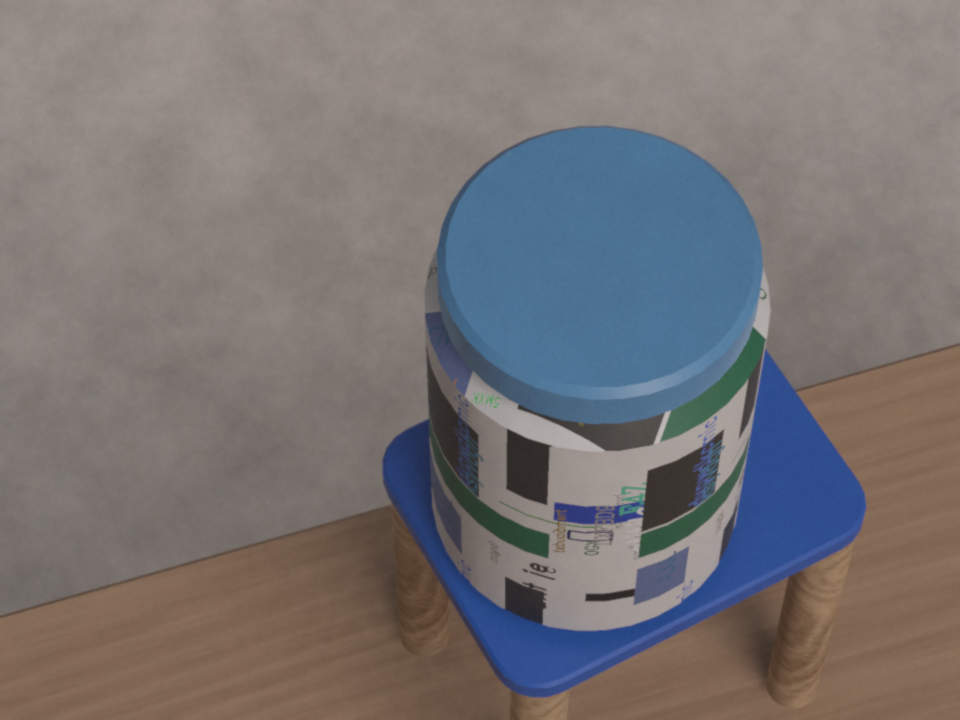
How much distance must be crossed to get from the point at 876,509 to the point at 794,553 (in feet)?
0.464

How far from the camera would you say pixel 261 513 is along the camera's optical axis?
1.535m

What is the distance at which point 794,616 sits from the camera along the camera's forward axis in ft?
2.510

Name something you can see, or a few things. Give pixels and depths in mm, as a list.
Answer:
- jar (592, 374): 602 mm

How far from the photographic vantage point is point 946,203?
5.387 ft

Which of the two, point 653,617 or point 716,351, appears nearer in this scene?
point 716,351

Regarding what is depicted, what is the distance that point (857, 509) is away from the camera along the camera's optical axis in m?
0.721

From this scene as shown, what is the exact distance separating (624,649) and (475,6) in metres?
1.063

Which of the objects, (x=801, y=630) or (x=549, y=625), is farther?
(x=801, y=630)

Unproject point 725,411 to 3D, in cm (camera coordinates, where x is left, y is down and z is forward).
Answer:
(-5.6, 1.2, 62.3)

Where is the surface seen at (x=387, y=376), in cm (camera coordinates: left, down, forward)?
(5.4, 1.0, 158.1)

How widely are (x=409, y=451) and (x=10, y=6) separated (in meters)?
1.059

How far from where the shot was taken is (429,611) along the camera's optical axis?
0.798m

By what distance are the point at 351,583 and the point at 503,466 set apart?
0.697 feet

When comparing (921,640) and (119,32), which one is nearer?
(921,640)

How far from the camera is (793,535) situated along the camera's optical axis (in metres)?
0.717

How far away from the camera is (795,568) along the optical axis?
71.7cm

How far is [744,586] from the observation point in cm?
71.0
